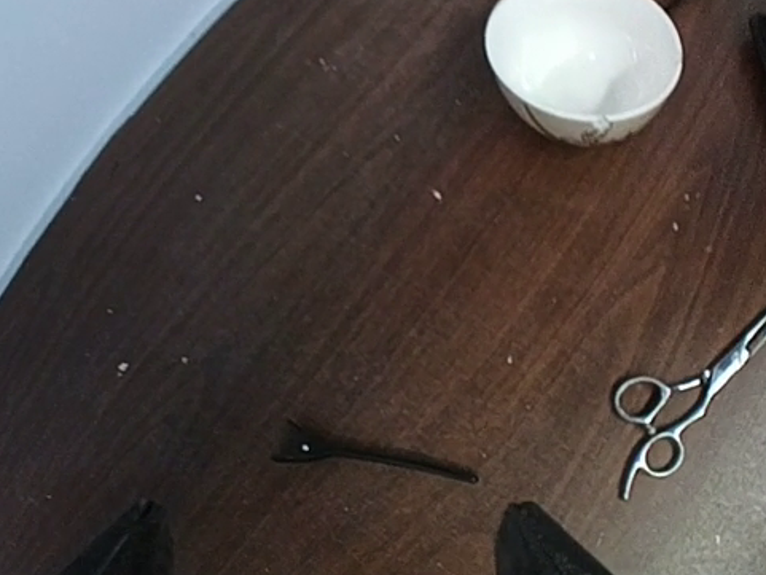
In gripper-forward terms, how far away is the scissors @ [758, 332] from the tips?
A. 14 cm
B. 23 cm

A.

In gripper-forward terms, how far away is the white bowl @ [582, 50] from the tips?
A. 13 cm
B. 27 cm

B.

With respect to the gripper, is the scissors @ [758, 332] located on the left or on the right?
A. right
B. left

A.

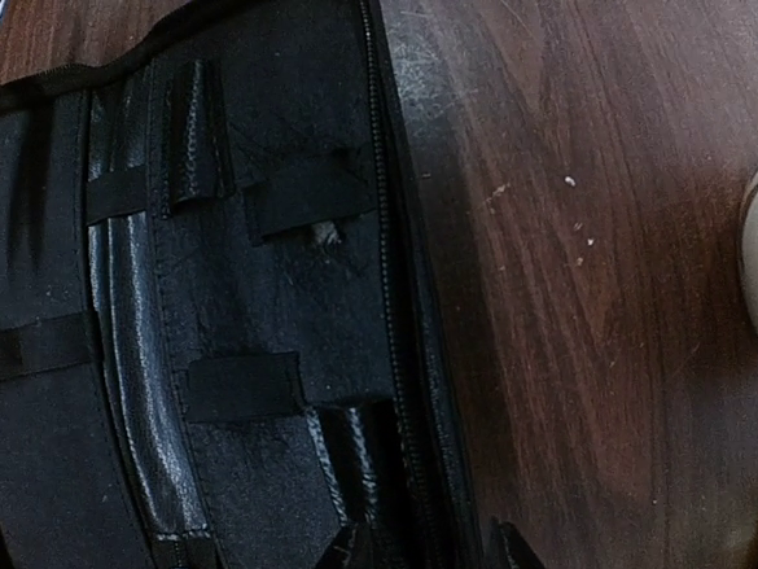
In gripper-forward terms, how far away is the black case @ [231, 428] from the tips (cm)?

4 cm.

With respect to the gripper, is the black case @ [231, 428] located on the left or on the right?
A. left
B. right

A.

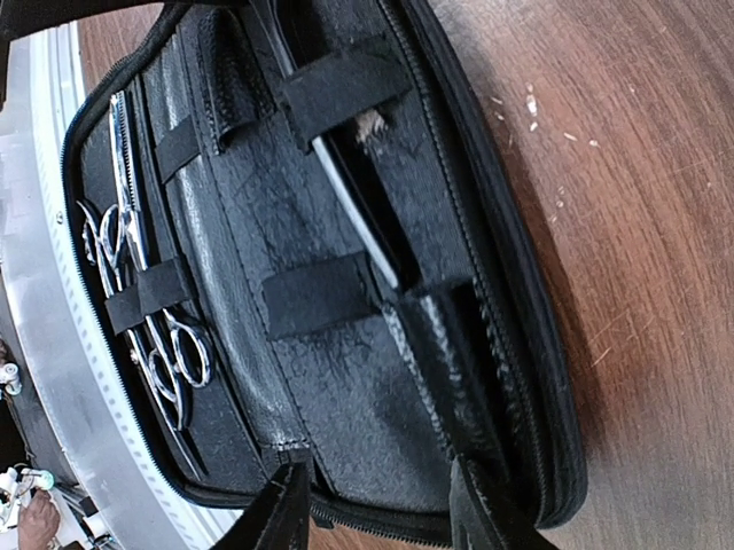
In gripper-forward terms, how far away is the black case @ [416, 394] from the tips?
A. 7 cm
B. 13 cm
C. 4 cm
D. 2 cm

D.

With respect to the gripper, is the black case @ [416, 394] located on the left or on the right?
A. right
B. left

A.

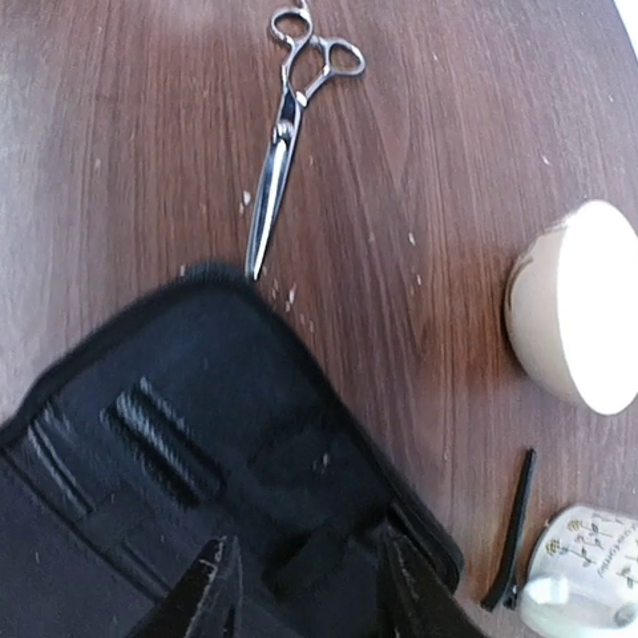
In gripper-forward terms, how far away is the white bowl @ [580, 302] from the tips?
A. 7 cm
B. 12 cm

B.

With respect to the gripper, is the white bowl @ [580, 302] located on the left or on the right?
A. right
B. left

A.

